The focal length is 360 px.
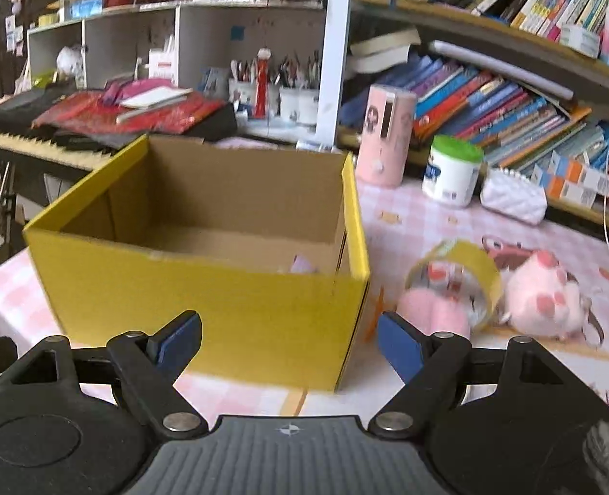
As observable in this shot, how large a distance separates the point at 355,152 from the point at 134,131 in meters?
0.422

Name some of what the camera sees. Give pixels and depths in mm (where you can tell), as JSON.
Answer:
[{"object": "yellow cardboard box", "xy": [204, 292], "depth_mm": 208}, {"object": "tape roll", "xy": [470, 277]}]

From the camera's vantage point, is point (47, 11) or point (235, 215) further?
point (47, 11)

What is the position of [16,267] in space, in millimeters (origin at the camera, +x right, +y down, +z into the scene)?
(-333, 28, 321)

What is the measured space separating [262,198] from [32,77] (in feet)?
4.065

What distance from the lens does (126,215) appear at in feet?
1.148

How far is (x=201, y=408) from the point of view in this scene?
23.8cm

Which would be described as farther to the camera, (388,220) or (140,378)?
(388,220)

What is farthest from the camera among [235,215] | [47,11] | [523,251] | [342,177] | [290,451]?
[47,11]

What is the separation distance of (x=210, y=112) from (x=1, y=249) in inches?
41.65

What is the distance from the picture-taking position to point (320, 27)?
81.6cm

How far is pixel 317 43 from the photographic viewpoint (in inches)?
32.90

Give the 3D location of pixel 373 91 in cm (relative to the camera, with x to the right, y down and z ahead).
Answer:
(11.3, -25.0, 53.8)

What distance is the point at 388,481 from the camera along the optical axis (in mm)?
44

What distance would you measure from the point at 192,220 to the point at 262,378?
236mm

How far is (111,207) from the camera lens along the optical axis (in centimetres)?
31.4

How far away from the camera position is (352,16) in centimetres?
60.2

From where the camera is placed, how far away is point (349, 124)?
2.380 ft
